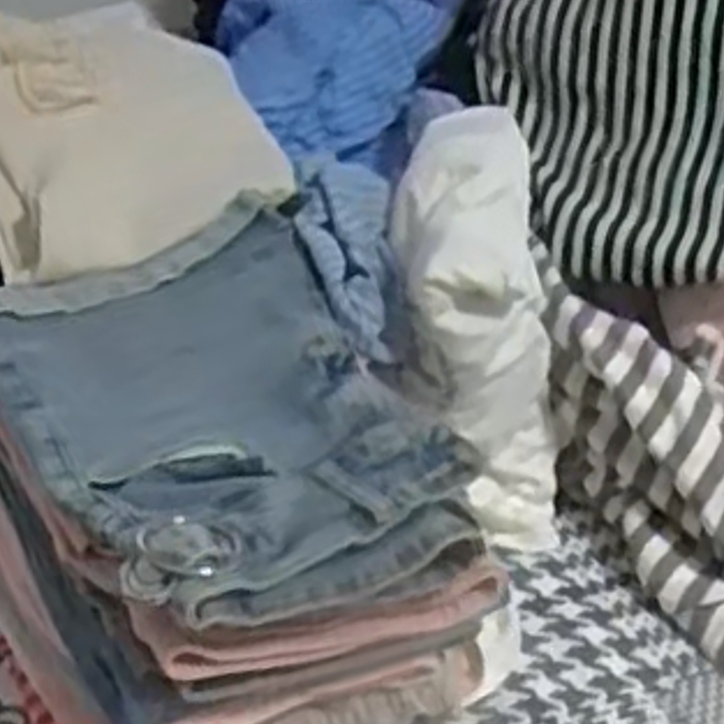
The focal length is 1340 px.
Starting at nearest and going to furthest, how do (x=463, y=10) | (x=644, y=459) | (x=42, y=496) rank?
1. (x=42, y=496)
2. (x=644, y=459)
3. (x=463, y=10)

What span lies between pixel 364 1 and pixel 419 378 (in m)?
0.402

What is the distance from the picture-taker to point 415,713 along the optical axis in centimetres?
66.5

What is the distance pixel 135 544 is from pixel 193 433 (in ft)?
0.395

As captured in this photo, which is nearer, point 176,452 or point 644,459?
point 176,452

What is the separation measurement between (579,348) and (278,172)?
0.224 meters

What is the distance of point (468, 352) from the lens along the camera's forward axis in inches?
31.73

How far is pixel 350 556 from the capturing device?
60.5 cm

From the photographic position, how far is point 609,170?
0.916 metres

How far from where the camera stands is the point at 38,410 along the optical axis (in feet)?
2.236

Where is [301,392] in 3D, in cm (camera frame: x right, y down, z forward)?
(-3.2, 1.6, 71.6)

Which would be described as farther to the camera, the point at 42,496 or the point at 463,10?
the point at 463,10

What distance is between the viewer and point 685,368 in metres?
0.821

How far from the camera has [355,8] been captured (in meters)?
1.099

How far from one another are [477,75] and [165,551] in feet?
1.689

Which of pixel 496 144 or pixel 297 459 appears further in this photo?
pixel 496 144

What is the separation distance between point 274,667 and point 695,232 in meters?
0.421

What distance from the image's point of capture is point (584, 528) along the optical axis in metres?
0.854

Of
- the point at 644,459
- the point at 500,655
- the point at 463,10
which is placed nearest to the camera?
the point at 500,655

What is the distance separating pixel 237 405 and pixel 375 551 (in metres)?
0.148

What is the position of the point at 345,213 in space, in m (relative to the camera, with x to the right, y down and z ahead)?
(-0.012, -0.089, 0.853)

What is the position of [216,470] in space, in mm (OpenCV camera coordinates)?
(-72, 53, 656)

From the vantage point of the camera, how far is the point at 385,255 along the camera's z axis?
0.862 meters
